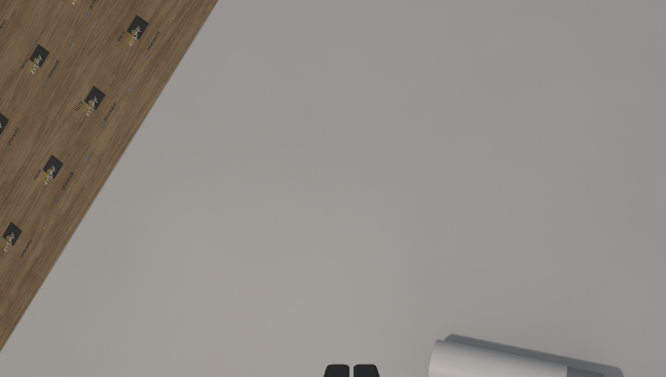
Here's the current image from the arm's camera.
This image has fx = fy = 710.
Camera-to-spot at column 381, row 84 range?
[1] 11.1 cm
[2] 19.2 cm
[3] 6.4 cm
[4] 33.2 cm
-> [4]
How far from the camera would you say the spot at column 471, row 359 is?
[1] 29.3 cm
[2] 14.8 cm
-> [1]
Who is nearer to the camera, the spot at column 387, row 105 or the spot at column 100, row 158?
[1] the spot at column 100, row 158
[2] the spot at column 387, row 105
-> [2]
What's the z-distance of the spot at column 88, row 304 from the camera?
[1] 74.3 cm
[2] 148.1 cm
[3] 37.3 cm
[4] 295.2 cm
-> [3]
